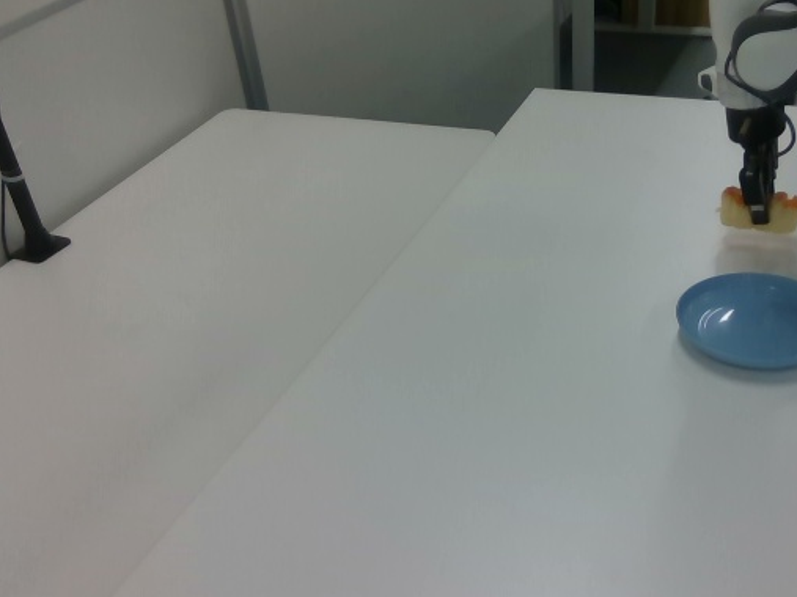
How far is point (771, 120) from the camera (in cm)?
125.6
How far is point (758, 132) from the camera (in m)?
1.26
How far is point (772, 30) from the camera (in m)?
1.07
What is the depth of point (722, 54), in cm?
122.3
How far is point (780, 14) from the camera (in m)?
1.07
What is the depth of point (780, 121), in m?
1.27
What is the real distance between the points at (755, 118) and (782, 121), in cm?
4.4
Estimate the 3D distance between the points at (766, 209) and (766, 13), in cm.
32.0
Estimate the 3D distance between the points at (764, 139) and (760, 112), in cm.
3.7
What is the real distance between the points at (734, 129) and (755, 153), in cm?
4.2
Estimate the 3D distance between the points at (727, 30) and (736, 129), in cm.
13.9
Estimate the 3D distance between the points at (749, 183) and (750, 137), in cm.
6.0
